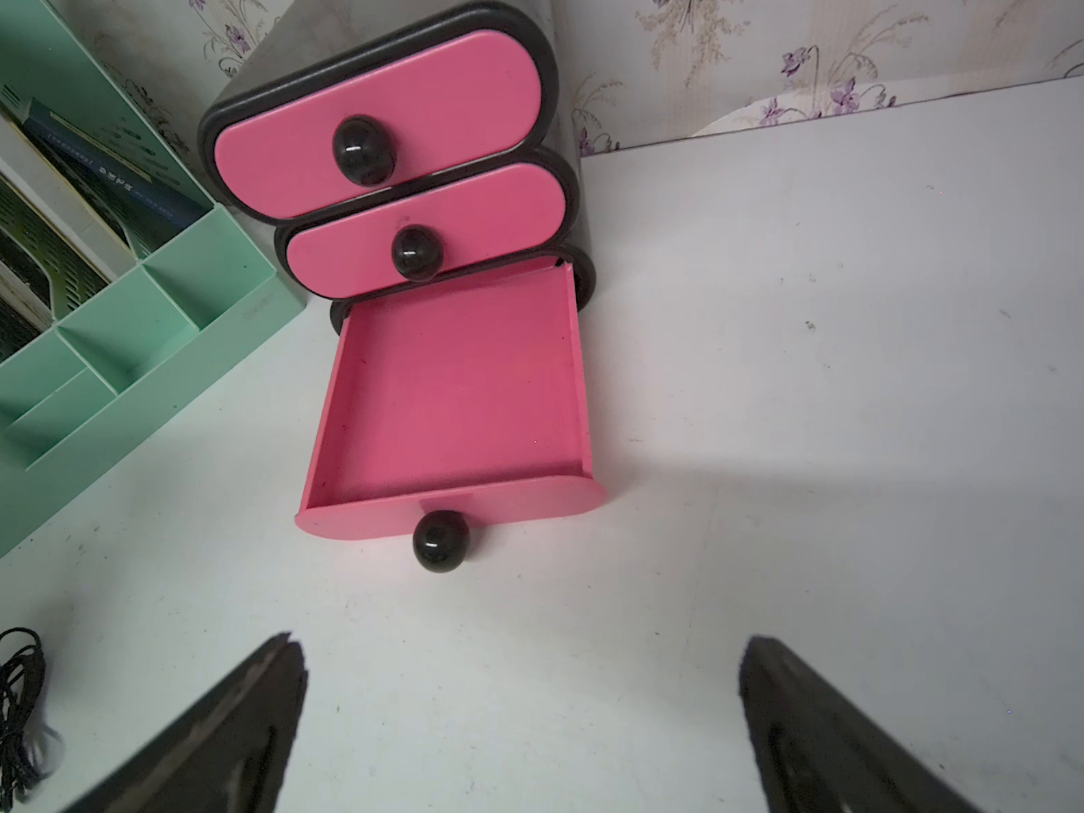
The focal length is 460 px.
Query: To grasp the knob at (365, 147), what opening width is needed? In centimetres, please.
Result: 2.9
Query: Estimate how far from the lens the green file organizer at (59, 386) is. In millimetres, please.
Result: 403
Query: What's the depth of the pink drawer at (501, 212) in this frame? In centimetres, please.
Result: 26.9
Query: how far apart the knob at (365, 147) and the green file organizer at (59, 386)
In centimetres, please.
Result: 38.8
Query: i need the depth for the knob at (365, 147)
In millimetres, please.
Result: 222
